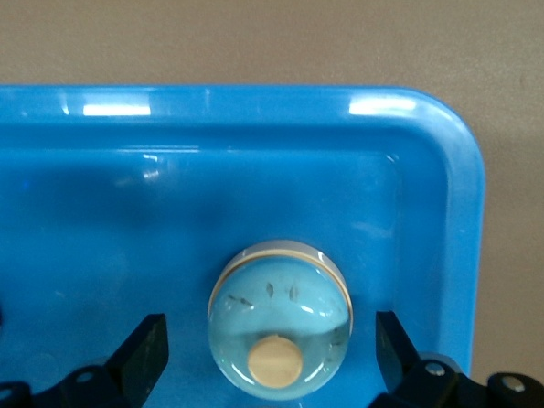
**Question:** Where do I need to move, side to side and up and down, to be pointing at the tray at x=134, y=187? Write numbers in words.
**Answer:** Left by six centimetres; up by six centimetres

